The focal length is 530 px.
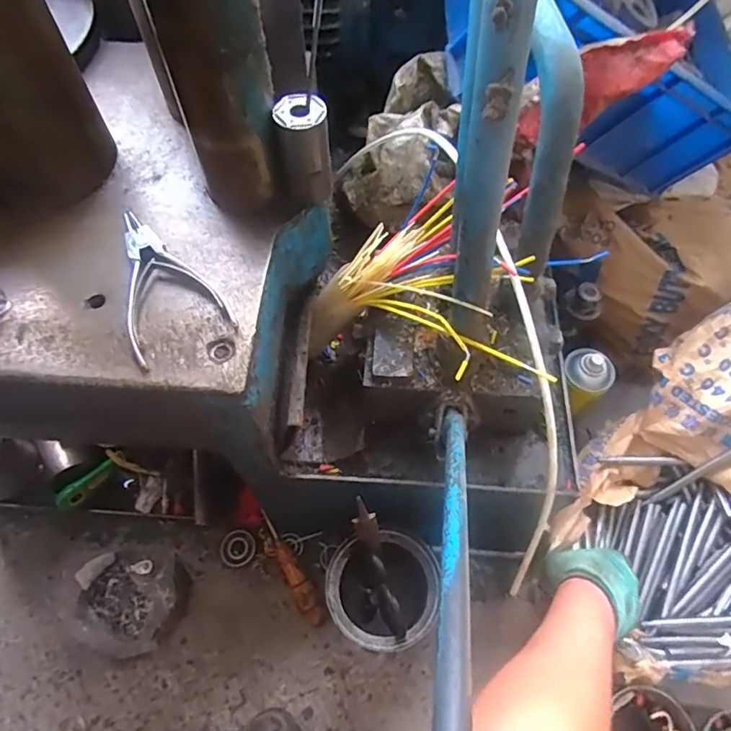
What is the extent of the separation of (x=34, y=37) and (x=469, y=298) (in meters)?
0.331

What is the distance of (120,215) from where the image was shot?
417 millimetres

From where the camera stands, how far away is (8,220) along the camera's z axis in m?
0.414

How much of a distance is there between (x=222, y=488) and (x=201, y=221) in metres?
0.384

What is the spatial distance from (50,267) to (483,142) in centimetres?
32.0

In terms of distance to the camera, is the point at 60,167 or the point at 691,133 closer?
the point at 60,167

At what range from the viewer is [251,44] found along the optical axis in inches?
12.75

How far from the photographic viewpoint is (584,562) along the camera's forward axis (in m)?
0.542

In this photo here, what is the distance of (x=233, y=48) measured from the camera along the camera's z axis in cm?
31.4

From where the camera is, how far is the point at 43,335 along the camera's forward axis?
0.368m

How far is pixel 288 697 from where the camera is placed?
25.02 inches

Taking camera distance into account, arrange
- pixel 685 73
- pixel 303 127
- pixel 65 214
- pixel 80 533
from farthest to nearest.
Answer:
pixel 80 533 → pixel 685 73 → pixel 65 214 → pixel 303 127

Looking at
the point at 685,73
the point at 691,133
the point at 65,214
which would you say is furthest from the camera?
the point at 691,133

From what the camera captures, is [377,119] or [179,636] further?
[179,636]

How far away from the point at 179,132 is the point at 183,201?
8.5 centimetres

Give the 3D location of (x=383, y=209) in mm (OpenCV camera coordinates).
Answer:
(19, -158, 534)

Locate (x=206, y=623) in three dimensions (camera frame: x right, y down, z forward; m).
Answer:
(-0.202, 0.328, 0.670)

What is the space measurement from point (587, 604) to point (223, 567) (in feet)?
1.488

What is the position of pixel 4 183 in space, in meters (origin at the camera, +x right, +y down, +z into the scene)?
(-0.265, -0.134, 0.388)

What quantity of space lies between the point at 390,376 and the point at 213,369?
15.4cm

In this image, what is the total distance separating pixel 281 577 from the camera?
69.6cm

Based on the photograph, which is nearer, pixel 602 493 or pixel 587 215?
pixel 602 493

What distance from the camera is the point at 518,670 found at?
15.80 inches
